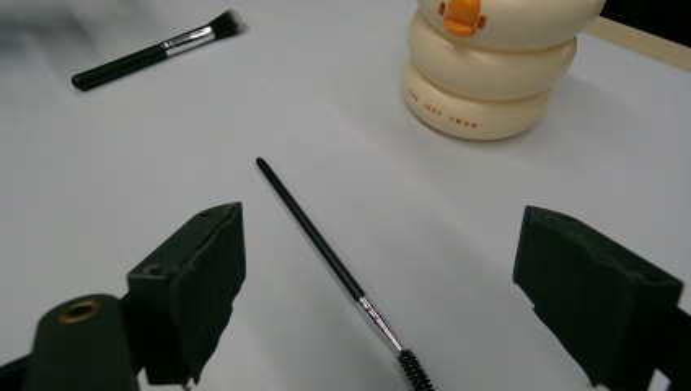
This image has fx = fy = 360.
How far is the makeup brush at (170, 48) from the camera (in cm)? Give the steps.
Real span ≈ 15.0 cm
Edge pixels: (79, 87), (239, 19)
Span in the image = √((239 − 79)² + (87 − 19)²) = 174 px
Distance = focal length × real span ÷ span in the image = 360 × 15.0 ÷ 174 = 31.0 cm
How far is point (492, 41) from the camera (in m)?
0.183
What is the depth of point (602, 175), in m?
0.222
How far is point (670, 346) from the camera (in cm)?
6.3
